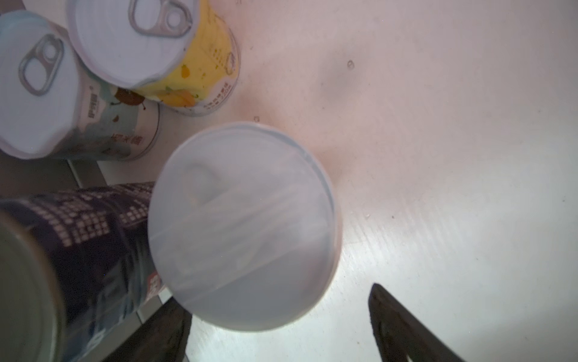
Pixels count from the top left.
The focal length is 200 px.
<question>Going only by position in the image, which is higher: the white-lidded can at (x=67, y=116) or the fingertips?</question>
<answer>The white-lidded can at (x=67, y=116)</answer>
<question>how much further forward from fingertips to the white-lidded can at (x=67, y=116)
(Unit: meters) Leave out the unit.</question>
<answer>0.053</answer>
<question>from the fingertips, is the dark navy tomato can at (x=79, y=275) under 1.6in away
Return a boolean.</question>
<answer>False</answer>
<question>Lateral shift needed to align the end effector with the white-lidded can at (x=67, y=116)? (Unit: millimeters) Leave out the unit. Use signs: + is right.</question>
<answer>-113</answer>
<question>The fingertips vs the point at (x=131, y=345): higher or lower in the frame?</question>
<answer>Higher</answer>
